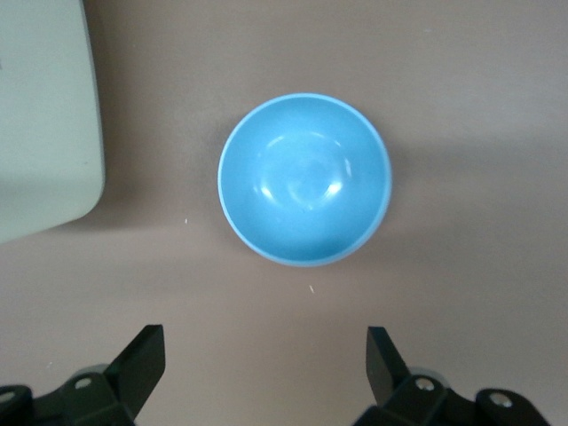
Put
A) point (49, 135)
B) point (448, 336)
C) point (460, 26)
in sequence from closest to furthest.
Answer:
1. point (49, 135)
2. point (460, 26)
3. point (448, 336)

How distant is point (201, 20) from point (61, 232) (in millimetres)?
236

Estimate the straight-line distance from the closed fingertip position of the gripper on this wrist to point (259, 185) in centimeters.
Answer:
15.6

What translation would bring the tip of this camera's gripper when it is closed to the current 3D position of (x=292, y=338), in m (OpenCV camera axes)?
(0.016, 0.059, 0.178)

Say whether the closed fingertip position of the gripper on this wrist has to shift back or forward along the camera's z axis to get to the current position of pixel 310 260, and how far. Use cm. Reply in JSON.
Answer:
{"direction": "forward", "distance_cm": 11.3}

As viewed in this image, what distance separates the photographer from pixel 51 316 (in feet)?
1.13

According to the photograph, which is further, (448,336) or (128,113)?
(448,336)

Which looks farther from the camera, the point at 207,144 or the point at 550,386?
the point at 550,386

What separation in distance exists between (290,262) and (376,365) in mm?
149

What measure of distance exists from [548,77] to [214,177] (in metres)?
0.30

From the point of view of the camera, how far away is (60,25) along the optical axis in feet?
0.81

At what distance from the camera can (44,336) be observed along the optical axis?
35.0 centimetres

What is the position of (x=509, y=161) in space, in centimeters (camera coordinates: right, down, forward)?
(19.9, -5.0, 30.4)

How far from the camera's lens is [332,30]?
289 millimetres

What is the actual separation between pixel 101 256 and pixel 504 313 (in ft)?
1.30

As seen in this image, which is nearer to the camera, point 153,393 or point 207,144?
point 207,144

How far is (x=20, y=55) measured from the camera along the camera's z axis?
0.21m

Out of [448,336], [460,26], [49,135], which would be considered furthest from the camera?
[448,336]

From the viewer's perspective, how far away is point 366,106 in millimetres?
300

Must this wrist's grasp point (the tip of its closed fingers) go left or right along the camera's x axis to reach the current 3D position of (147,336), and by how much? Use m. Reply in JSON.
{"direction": "left", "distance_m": 0.045}

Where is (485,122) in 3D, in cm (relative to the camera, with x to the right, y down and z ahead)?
(17.4, -8.3, 29.9)

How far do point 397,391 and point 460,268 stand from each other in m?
0.26

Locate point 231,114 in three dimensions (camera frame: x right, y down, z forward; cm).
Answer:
(-4.9, -9.1, 30.4)

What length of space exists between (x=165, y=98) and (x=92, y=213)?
0.13 metres

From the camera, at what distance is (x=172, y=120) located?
306 mm

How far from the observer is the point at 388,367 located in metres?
0.12

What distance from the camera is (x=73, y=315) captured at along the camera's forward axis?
1.130 feet
